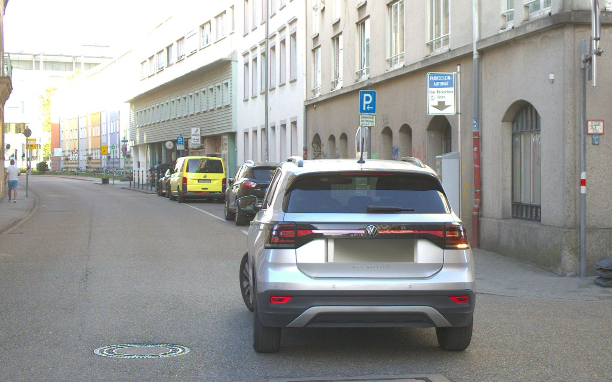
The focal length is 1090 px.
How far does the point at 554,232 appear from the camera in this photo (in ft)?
52.2

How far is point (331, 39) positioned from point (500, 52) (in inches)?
616

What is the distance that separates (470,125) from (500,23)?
196cm

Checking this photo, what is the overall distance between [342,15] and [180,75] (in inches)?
1542

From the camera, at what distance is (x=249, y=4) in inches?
2011

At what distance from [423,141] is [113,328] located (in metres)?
13.8

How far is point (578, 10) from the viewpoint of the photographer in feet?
49.6

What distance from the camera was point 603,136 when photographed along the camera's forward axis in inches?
599

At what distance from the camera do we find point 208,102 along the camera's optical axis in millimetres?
60443

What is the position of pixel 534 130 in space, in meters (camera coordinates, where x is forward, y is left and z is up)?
(17.39, -3.67, 0.89)

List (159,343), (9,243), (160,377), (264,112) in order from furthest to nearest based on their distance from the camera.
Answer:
(264,112), (9,243), (159,343), (160,377)

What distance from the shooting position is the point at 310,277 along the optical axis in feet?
26.2

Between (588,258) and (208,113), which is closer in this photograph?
(588,258)

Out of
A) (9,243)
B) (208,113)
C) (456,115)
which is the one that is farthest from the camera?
(208,113)

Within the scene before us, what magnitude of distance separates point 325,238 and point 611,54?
8.60 m

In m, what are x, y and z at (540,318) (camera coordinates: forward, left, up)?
(11.16, -2.41, -1.34)

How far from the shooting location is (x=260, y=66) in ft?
158

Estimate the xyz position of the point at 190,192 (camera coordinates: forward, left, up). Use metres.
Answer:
(43.82, 4.56, -0.19)

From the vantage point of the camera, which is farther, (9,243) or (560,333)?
(9,243)

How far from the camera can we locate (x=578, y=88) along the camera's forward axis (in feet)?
49.7

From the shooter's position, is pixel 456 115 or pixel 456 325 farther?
pixel 456 115

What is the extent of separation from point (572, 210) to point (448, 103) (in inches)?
174

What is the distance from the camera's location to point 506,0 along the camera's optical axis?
18.0m
